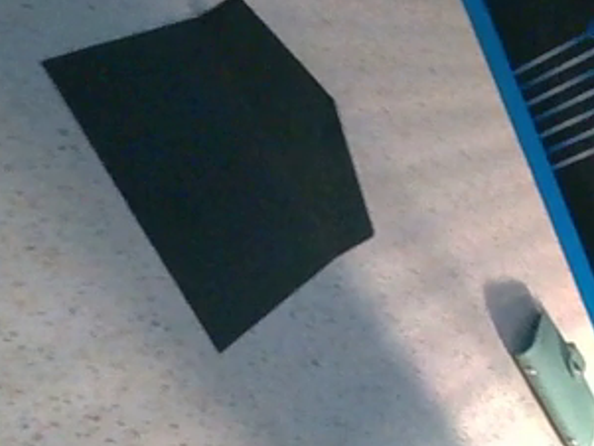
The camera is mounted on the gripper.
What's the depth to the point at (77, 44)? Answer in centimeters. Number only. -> 41.9
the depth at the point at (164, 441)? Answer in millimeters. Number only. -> 368
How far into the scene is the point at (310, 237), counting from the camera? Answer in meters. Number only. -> 0.493
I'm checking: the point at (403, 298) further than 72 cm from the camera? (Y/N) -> N
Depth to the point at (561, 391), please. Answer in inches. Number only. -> 24.6
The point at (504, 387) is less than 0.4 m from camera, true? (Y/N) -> N
